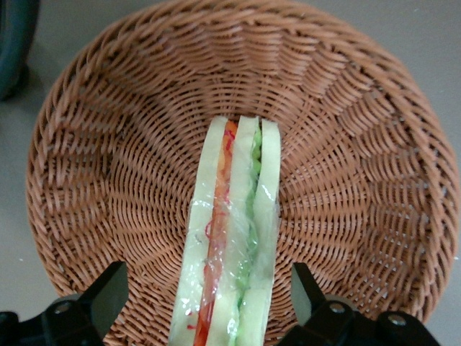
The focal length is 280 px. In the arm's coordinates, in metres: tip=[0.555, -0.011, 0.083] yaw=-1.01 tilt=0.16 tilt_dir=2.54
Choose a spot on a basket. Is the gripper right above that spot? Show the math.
Basket: pixel (94, 144)
Going straight down, the gripper lands at: (211, 266)
Offset right in the picture ≈ -0.105 m
Offset up in the picture ≈ 0.064 m
Picture right, in the arm's axes = (cos(yaw), sin(yaw)) = (cos(-1.01), sin(-1.01)) = (0.532, -0.847)
Picture up, in the arm's axes = (-sin(yaw), cos(yaw)) = (0.847, 0.532)
Move = offset right × picture right + offset up × picture up = -0.105 × (0.532, -0.847) + 0.064 × (0.847, 0.532) = (-0.002, 0.123) m
Goal = tip + move = (0.555, -0.011) + (-0.002, 0.123) = (0.553, 0.112) m
Length of the move = √((-0.002)² + 0.123²) = 0.123 m
Lined up (within 0.02 m)? 0.123 ≥ 0.02, so no
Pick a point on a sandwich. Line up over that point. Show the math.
Sandwich: pixel (230, 267)
Going straight down, the gripper lands at: (211, 266)
Offset right in the picture ≈ 0.014 m
Offset up in the picture ≈ 0.009 m
Picture right, in the arm's axes = (cos(yaw), sin(yaw)) = (cos(-1.01), sin(-1.01)) = (0.532, -0.847)
Picture up, in the arm's axes = (-sin(yaw), cos(yaw)) = (0.847, 0.532)
Move = offset right × picture right + offset up × picture up = 0.014 × (0.532, -0.847) + 0.009 × (0.847, 0.532) = (0.015, -0.007) m
Goal = tip + move = (0.555, -0.011) + (0.015, -0.007) = (0.570, -0.018) m
Length of the move = √(0.015² + (-0.007)²) = 0.017 m
Lined up before the move (within 0.02 m)? 0.017 < 0.02, so yes
